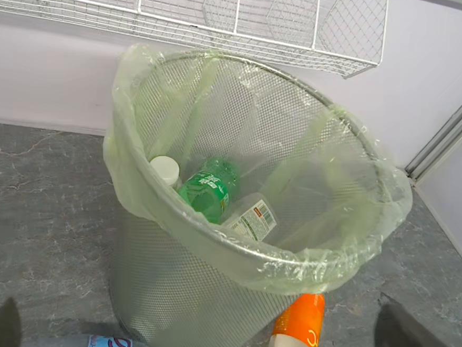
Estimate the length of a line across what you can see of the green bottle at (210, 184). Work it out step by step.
True size ≈ 5.3 cm
Edge pixels: (196, 173), (230, 200)
Apparent size = sqrt((230 - 196)^2 + (200 - 173)^2) = 43 px
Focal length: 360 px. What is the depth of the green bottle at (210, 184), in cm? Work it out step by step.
Depth = focal length * true size / apparent size = 360 * 5.3 / 43 = 44.4 cm
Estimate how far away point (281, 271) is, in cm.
24.1
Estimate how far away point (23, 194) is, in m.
0.55
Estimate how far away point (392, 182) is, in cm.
32.5
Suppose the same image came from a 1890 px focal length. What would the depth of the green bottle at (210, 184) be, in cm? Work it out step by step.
Depth = focal length * true size / apparent size = 1890 * 5.3 / 43 = 233.0 cm
